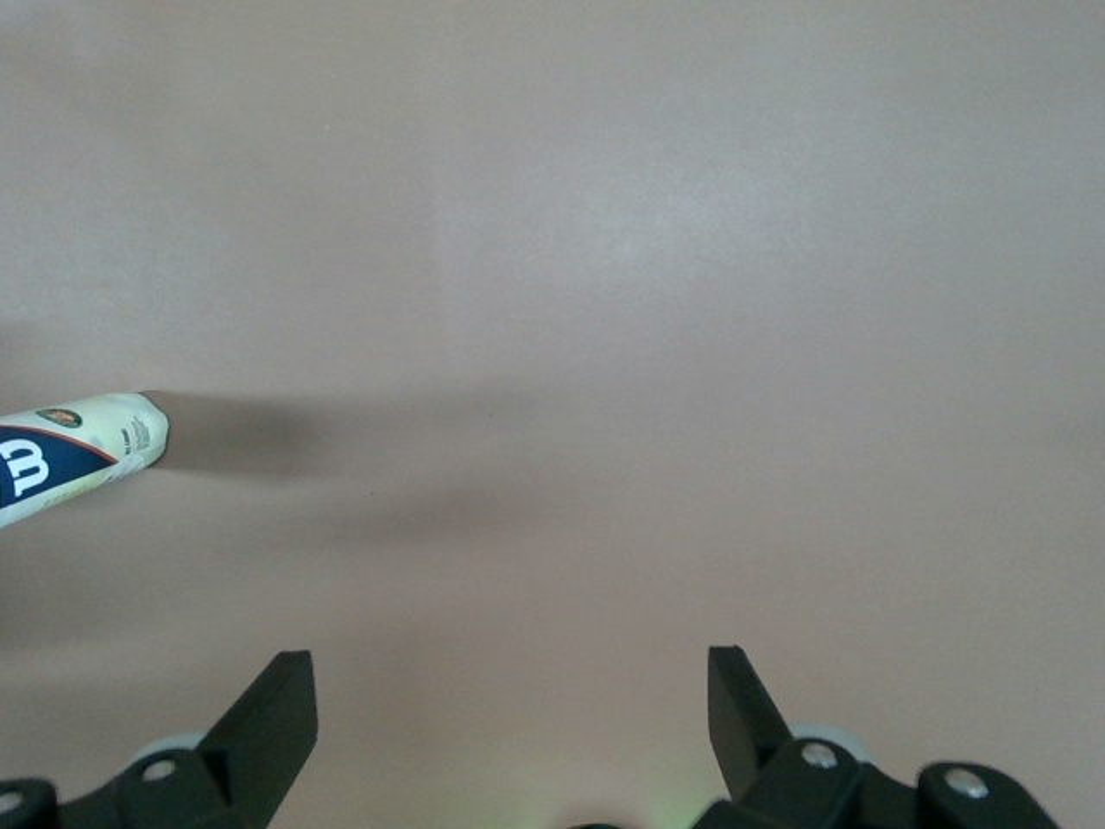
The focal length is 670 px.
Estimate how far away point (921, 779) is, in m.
0.107
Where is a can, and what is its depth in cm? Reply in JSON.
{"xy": [63, 449], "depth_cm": 48.4}
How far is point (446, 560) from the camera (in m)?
0.652
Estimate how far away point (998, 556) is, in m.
0.654
